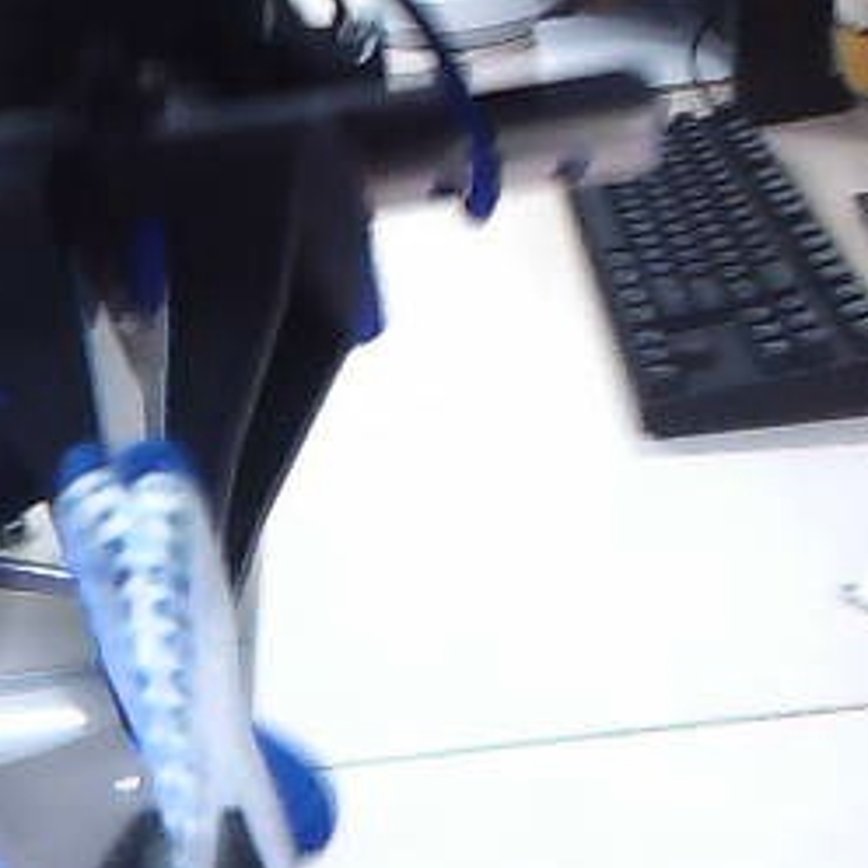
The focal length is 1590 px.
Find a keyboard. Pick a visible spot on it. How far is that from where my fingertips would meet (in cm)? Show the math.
Where the fingertips would meet: pixel (204, 832), depth ≈ 9.6 cm
Keyboard: pixel (747, 323), depth ≈ 84.1 cm
Forward = object depth - fingertip depth = 84.1 - 9.6 = 74.5 cm
Right of the fingertips ≈ 21.7 cm
Down from the fingertips ≈ 2.2 cm
Straight-line distance = sqrt(forward^2 + right^2 + down^2) = sqrt(74.5^2 + 21.7^2 + 2.2^2) = 77.6 cm
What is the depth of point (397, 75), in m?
0.253
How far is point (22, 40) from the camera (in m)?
0.240
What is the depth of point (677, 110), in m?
1.215
